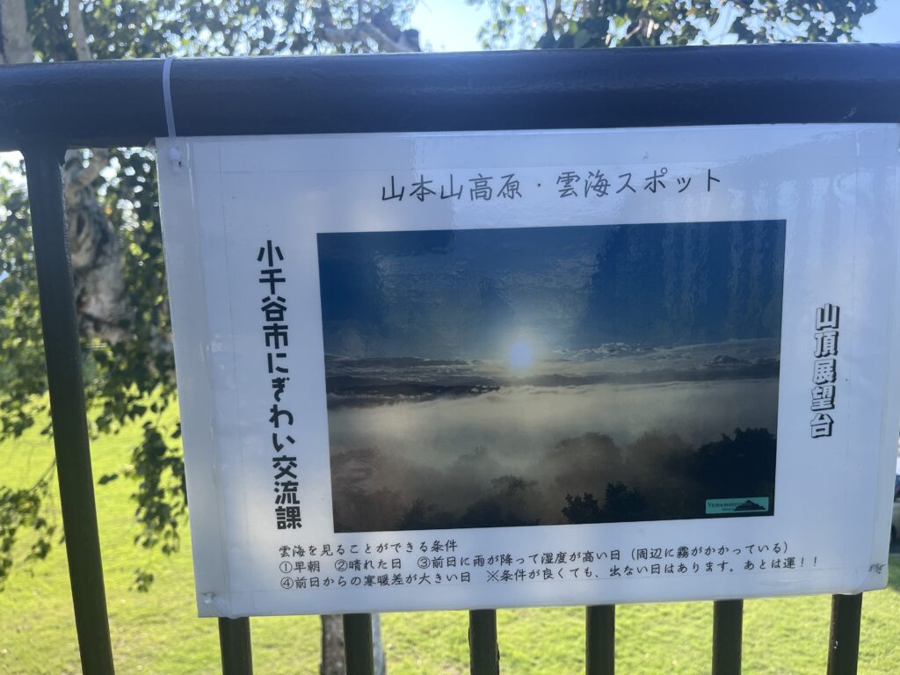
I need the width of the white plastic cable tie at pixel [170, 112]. 0.2 inches
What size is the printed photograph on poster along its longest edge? 10.8 inches
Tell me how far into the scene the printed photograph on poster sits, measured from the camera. 19.7 inches
